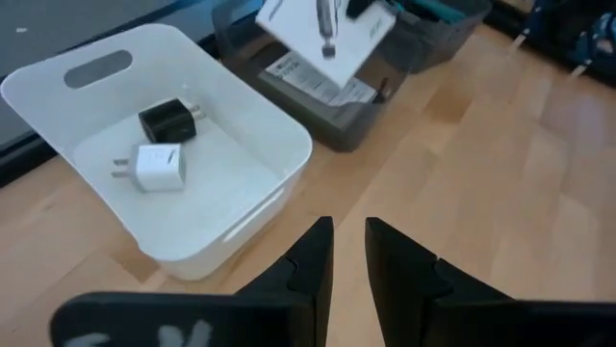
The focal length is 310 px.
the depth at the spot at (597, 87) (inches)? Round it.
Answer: 20 inches
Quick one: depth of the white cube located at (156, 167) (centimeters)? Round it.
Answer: 25 centimeters
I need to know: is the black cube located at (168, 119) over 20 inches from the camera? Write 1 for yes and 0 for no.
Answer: 0
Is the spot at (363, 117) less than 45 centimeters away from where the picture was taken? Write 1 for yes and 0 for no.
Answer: 1
